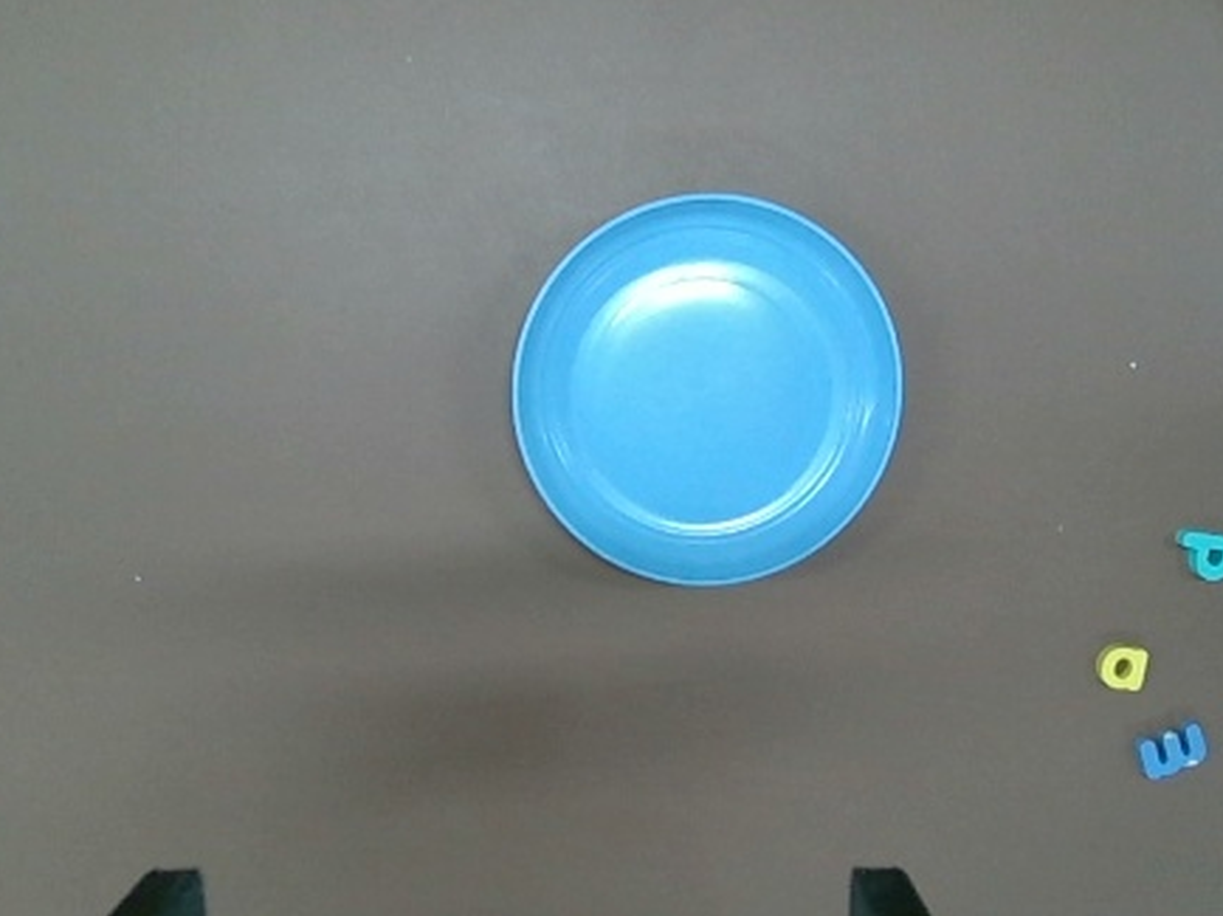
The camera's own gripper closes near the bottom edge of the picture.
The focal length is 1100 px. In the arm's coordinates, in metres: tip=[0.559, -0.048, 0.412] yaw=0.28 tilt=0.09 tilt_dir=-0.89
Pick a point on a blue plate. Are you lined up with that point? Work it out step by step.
Blue plate: at (708, 384)
Where the gripper would land: (553, 472)
Offset right in the picture ≈ 0.081 m
Offset up in the picture ≈ 0.042 m
Picture right, in the arm's axes = (cos(yaw), sin(yaw)) = (cos(0.28), sin(0.28)) = (0.961, 0.276)
Picture up, in the arm's axes = (-sin(yaw), cos(yaw)) = (-0.276, 0.961)
Move = offset right × picture right + offset up × picture up = 0.081 × (0.961, 0.276) + 0.042 × (-0.276, 0.961) = (0.066, 0.063) m
New position = tip + move = (0.559, -0.048) + (0.066, 0.063) = (0.625, 0.015) m
Distance to move = √(0.066² + 0.063²) = 0.091 m
Lined up (within 0.02 m)? 0.091 ≥ 0.02, so no
